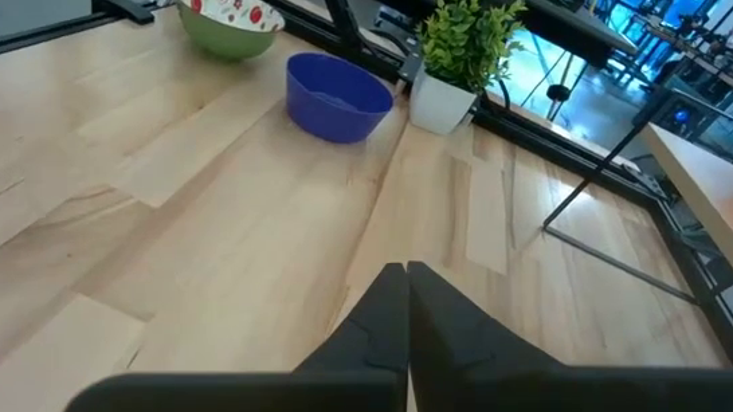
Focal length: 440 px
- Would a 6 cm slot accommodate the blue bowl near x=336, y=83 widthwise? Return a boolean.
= False
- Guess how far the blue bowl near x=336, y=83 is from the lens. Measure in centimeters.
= 50.5
